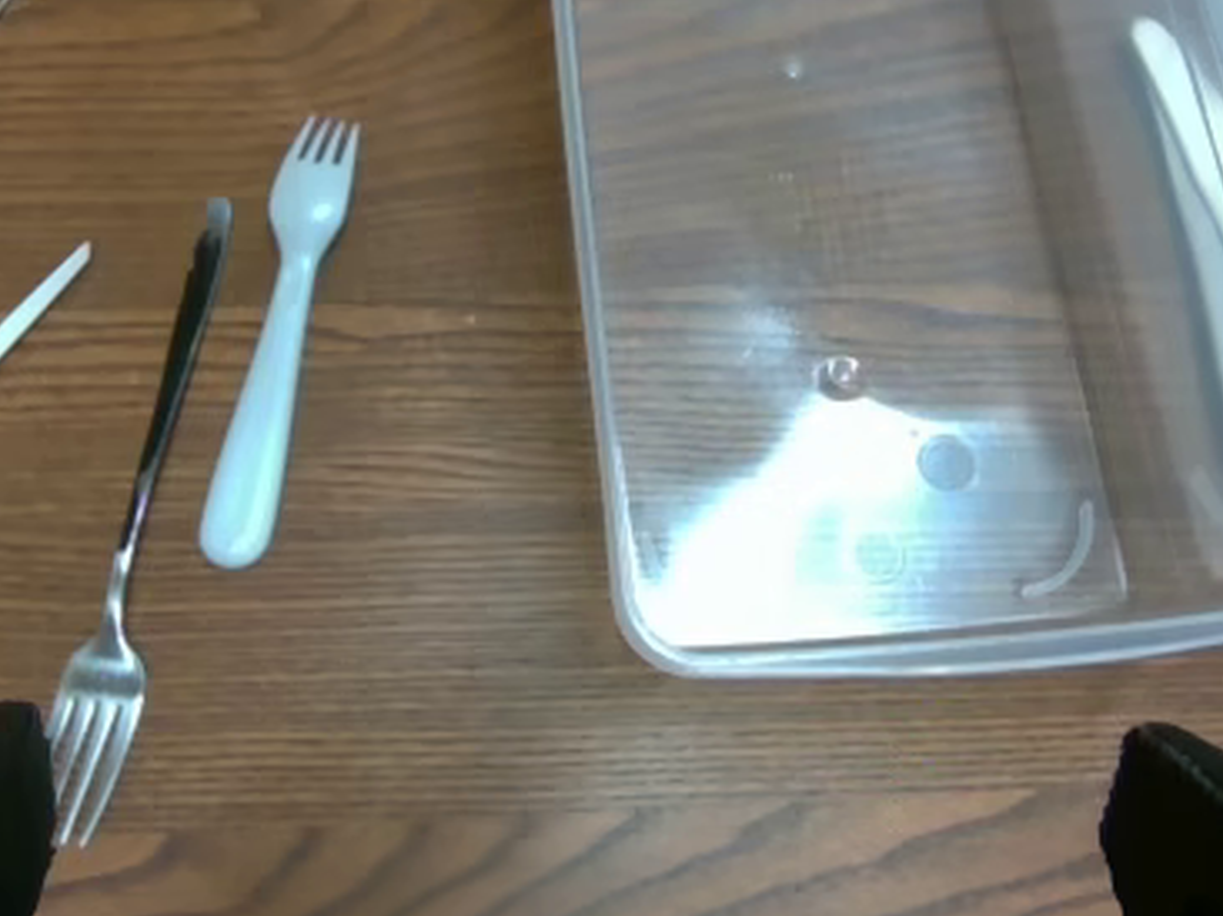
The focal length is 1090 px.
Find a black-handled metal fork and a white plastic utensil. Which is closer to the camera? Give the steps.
Black-handled metal fork: pixel (101, 676), depth: about 31.6 cm
White plastic utensil: pixel (309, 198), depth: about 36.3 cm
Depths: 31.6 < 36.3
Closer: black-handled metal fork
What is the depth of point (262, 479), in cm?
33.3
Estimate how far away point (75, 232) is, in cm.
36.4
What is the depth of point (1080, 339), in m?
0.369
